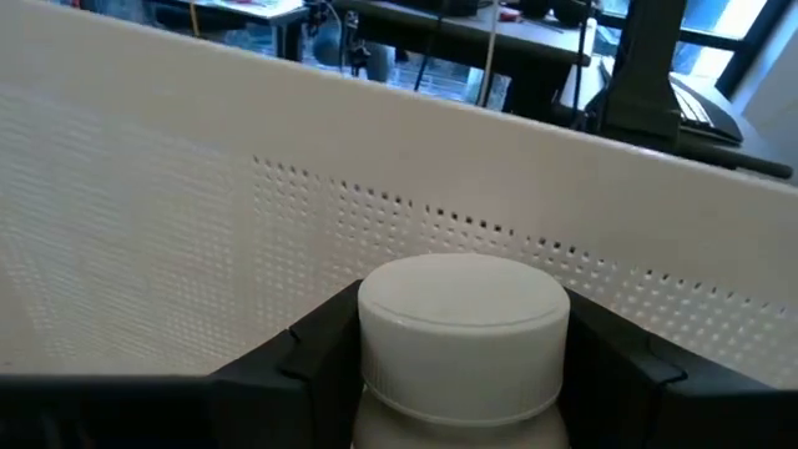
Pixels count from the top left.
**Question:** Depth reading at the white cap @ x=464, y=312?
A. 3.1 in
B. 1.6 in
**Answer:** A

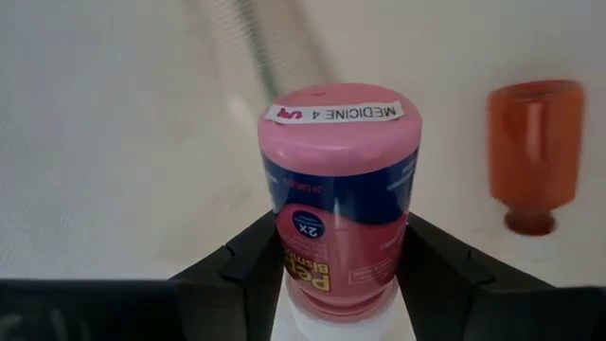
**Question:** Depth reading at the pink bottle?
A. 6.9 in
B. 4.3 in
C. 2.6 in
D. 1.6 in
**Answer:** C

